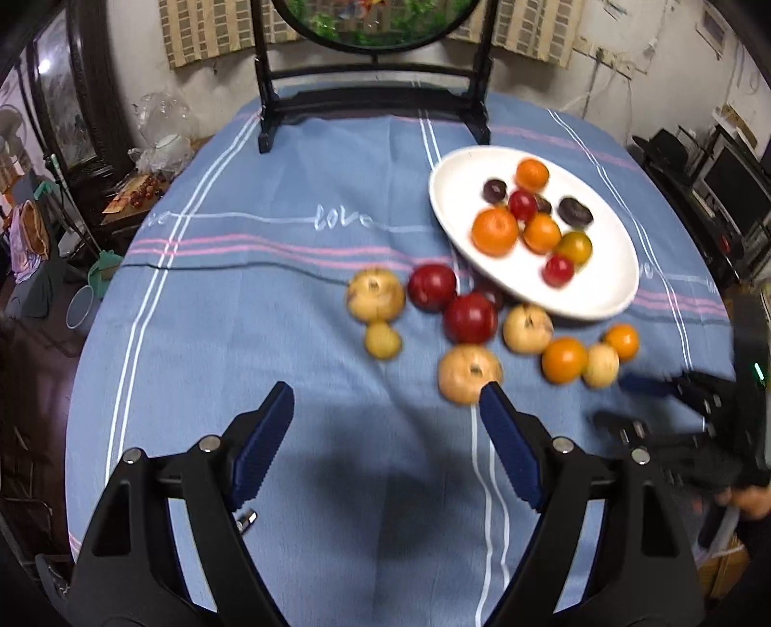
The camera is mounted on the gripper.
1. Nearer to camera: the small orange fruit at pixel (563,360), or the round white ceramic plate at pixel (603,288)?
the small orange fruit
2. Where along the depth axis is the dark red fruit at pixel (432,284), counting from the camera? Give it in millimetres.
218 mm
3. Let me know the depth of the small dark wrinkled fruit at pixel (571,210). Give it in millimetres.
285 mm
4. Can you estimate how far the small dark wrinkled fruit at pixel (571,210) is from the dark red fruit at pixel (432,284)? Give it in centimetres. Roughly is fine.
22 cm
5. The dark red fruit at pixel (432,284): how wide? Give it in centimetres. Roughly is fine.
4 cm
